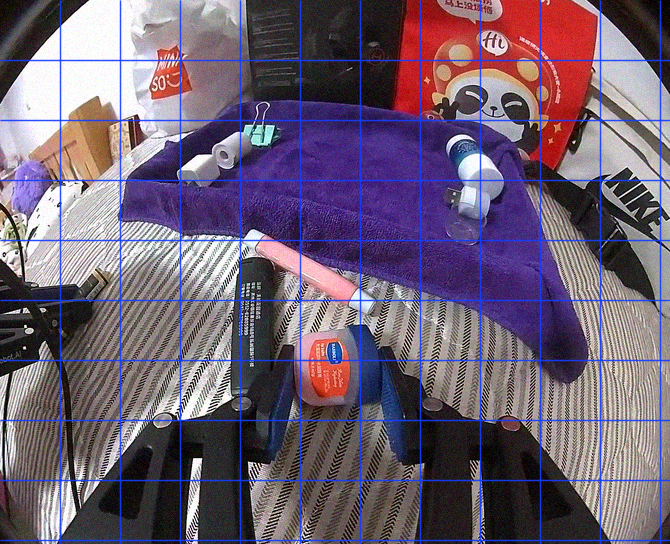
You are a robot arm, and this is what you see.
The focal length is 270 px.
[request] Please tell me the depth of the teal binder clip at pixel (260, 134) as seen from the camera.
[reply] 0.255 m.
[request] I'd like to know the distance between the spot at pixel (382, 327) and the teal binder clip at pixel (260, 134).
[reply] 0.241 m.
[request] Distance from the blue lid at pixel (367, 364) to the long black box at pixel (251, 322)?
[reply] 0.060 m.
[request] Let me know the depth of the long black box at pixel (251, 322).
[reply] 0.124 m.
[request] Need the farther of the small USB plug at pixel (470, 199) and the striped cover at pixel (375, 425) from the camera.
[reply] The small USB plug.
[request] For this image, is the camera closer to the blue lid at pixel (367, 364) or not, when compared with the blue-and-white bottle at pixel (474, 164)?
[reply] Yes.
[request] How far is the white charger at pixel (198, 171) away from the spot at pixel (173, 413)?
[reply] 0.185 m.
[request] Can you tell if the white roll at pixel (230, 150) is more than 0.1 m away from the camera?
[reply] Yes.
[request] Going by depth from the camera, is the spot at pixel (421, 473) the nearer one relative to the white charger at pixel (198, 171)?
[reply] Yes.
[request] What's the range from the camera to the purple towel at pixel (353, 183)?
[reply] 0.210 m.
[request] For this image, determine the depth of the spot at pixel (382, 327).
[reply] 0.134 m.
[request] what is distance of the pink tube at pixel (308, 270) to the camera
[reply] 0.140 m.
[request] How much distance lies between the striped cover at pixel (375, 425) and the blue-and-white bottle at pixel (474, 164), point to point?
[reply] 0.204 m.
